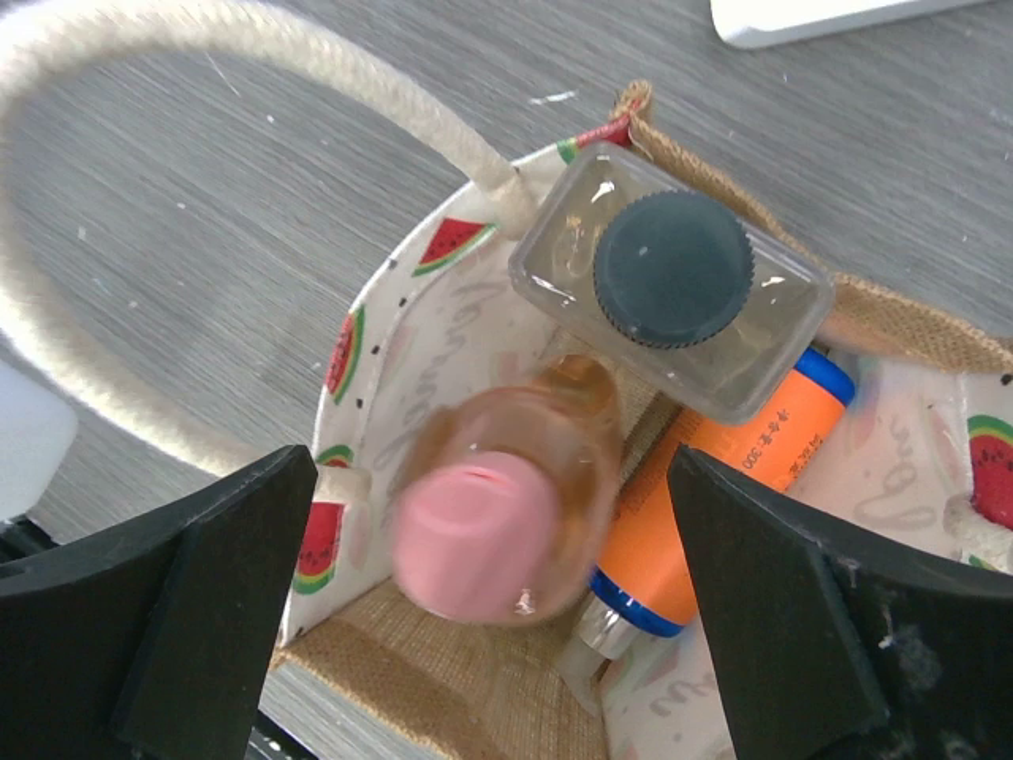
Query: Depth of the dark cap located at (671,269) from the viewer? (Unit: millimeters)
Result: 134 millimeters.
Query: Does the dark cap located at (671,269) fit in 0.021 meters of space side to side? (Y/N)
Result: N.
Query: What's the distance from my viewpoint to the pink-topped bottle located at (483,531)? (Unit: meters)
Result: 0.120 meters.
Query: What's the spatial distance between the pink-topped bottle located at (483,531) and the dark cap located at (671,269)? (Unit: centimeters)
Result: 6.8 centimeters.
